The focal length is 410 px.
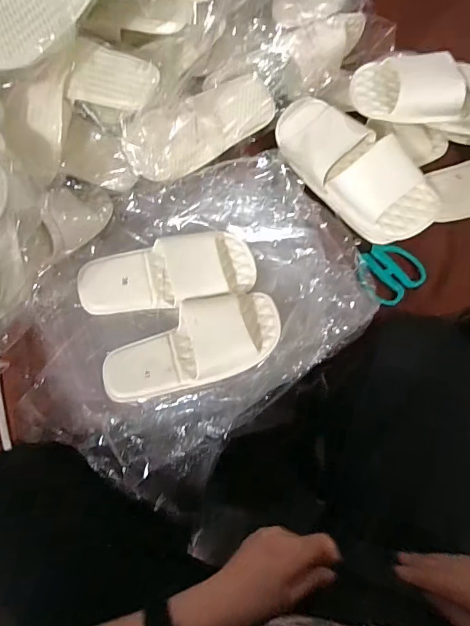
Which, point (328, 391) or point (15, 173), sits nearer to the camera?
point (15, 173)

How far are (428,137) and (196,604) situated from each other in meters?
0.69

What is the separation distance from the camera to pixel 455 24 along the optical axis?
0.76 m

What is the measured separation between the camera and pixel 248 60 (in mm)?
612

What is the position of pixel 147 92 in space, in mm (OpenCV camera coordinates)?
(-115, -291, 539)

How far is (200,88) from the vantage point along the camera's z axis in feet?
2.06

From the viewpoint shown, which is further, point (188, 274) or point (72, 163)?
point (72, 163)

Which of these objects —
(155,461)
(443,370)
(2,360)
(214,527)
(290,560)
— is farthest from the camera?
(443,370)

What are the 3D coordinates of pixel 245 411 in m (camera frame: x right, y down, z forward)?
(0.013, 0.124, 0.517)

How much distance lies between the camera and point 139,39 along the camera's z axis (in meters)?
0.65

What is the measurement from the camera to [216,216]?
58.1cm

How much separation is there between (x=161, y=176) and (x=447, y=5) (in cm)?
66.9

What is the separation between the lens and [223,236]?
0.58 metres

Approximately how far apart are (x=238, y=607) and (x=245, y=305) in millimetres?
331

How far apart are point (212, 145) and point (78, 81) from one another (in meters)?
0.21

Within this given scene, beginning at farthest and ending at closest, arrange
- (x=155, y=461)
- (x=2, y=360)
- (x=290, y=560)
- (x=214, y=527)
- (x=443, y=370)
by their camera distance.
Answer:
(x=443, y=370) > (x=214, y=527) > (x=2, y=360) > (x=155, y=461) > (x=290, y=560)

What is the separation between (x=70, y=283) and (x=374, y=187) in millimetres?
441

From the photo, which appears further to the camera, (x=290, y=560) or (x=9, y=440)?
(x=9, y=440)

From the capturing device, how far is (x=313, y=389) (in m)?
0.85

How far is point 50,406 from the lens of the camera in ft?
1.71

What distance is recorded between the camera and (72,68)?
563 millimetres

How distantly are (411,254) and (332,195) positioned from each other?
0.463 ft

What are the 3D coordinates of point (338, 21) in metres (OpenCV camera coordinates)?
(0.150, -0.426, 0.596)
